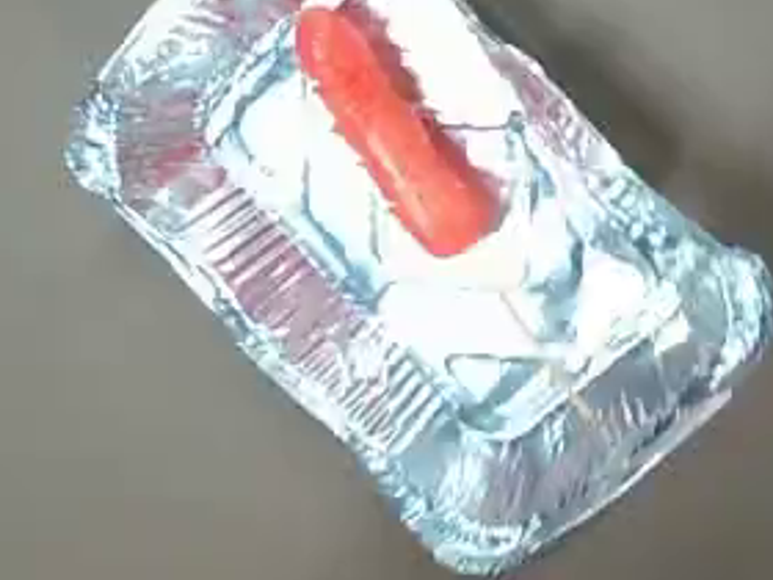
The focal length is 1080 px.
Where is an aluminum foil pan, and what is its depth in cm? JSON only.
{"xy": [426, 324], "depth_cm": 41.1}
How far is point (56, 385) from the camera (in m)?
0.46
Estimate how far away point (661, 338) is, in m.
0.38
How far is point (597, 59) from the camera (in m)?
0.38
